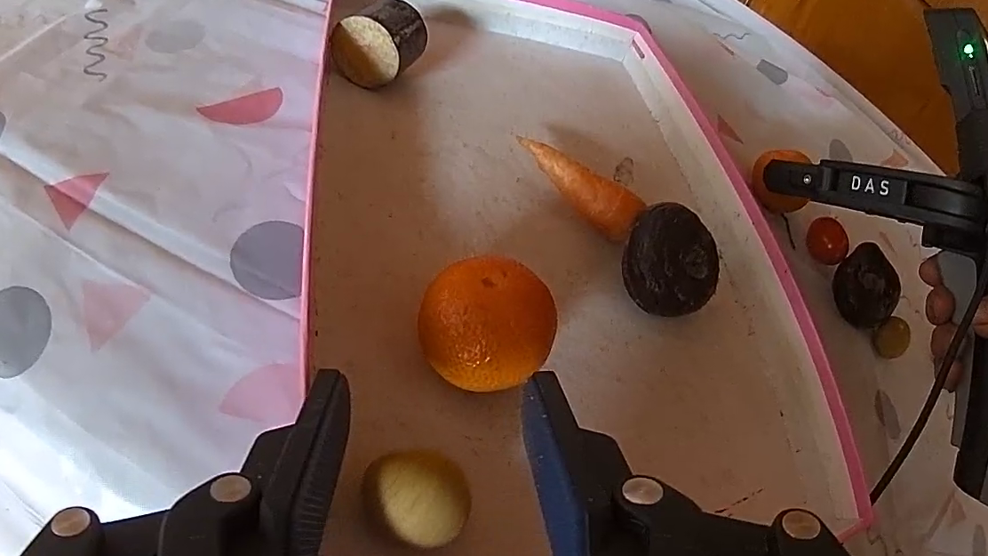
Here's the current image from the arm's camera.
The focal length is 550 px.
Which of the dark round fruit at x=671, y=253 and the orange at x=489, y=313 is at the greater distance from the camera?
dark round fruit
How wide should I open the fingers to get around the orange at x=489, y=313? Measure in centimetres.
3.8
